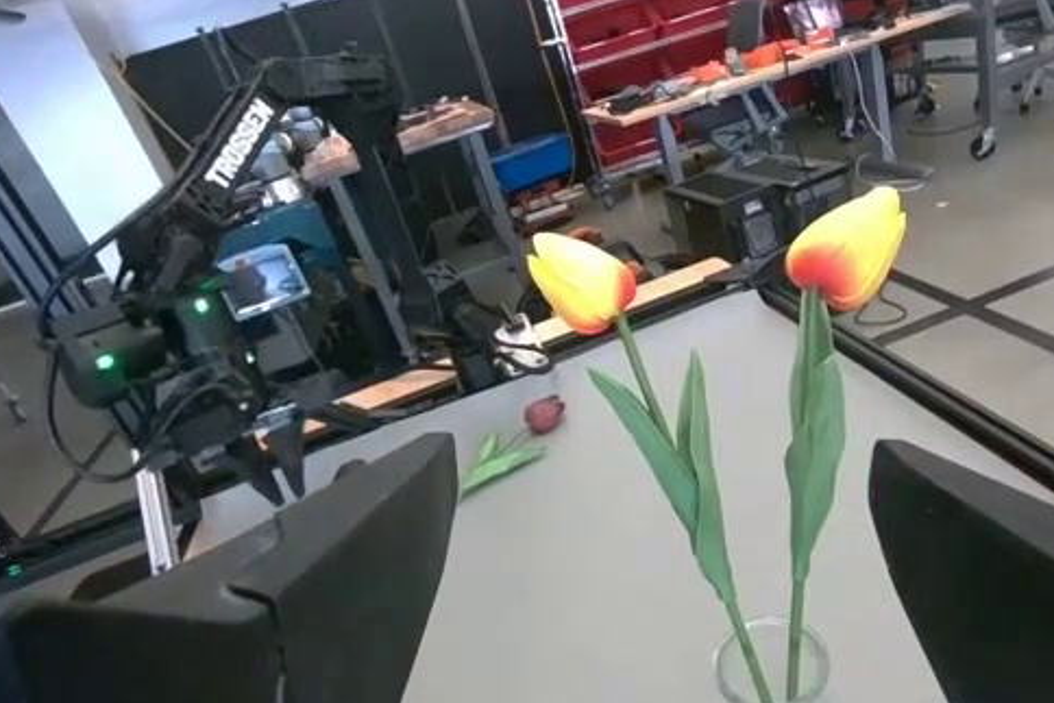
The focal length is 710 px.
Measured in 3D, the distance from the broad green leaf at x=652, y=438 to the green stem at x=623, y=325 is 2 in.
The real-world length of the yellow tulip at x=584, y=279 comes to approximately 2 in.
